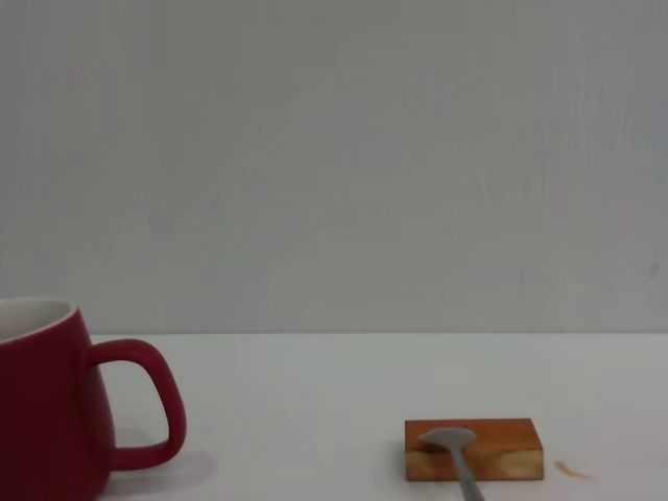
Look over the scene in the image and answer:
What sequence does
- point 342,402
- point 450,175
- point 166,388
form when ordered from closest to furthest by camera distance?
point 166,388
point 342,402
point 450,175

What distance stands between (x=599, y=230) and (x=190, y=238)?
303 mm

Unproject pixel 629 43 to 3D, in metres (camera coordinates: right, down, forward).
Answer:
(0.188, -0.136, 0.416)

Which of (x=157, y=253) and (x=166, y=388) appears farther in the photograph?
(x=157, y=253)

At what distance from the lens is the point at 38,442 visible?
0.255 m

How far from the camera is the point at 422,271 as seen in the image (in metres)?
0.476

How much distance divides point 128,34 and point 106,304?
0.691 ft

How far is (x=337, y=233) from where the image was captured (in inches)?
18.73

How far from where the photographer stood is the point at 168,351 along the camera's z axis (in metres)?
0.480

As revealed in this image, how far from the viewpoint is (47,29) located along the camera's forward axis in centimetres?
47.1

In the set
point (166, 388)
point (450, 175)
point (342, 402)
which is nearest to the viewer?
point (166, 388)

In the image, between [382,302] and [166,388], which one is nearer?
[166,388]

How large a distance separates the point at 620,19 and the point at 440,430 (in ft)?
0.961

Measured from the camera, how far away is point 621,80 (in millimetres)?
423

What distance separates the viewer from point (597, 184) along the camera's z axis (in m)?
0.444

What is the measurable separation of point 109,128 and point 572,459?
38.6 centimetres

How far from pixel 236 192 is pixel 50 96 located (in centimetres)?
15.7

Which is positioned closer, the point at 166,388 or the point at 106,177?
the point at 166,388

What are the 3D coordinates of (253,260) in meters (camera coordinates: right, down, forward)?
(-0.068, 0.007, 0.490)

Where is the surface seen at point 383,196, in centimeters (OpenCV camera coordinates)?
(3.1, -4.1, 46.4)

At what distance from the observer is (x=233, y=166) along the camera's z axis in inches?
18.61

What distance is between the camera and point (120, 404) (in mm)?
396

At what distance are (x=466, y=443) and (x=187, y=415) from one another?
16.8 cm
